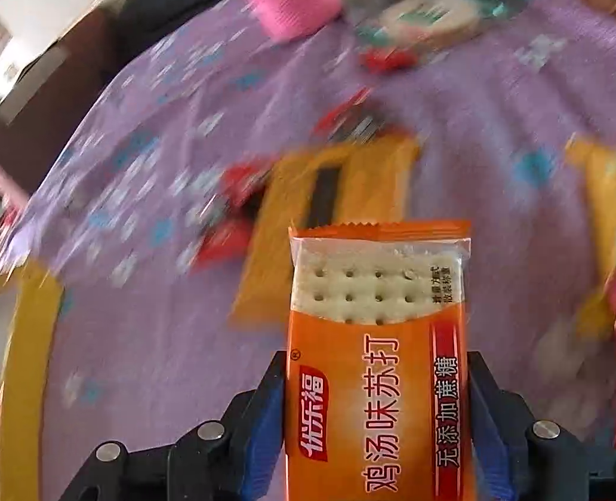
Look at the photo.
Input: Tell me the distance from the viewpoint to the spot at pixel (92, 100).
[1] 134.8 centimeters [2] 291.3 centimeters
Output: [1] 134.8 centimeters
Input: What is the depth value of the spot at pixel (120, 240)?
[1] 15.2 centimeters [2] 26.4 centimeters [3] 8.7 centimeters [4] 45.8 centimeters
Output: [2] 26.4 centimeters
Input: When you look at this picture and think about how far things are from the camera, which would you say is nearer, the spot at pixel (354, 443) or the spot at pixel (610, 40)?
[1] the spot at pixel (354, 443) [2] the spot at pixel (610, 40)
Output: [1] the spot at pixel (354, 443)
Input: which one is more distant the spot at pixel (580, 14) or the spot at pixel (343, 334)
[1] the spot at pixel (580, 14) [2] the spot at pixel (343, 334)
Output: [1] the spot at pixel (580, 14)
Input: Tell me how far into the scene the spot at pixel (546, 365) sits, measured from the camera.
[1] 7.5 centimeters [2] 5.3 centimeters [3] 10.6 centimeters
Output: [3] 10.6 centimeters
